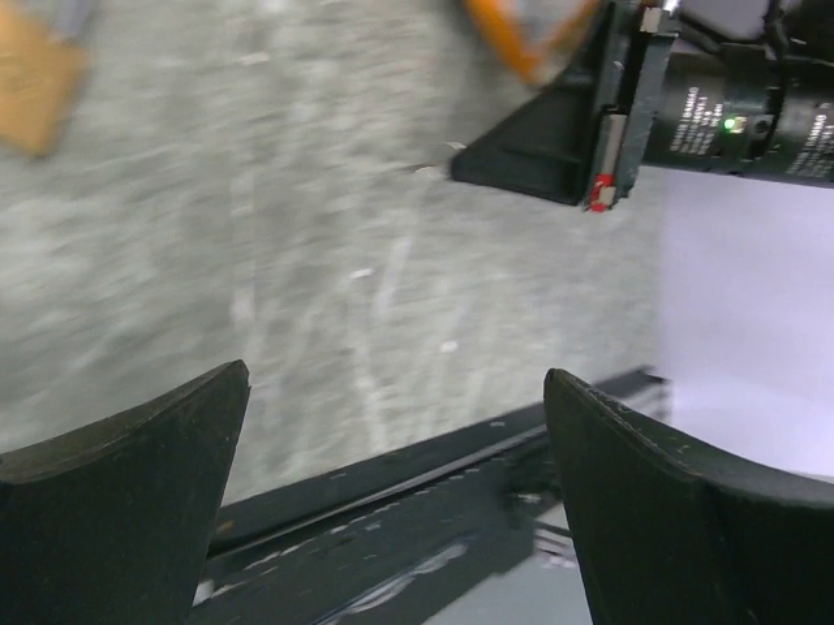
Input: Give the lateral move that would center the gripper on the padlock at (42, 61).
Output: About 5.8 in left.
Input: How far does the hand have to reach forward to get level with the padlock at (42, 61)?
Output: Roughly 5.0 in.
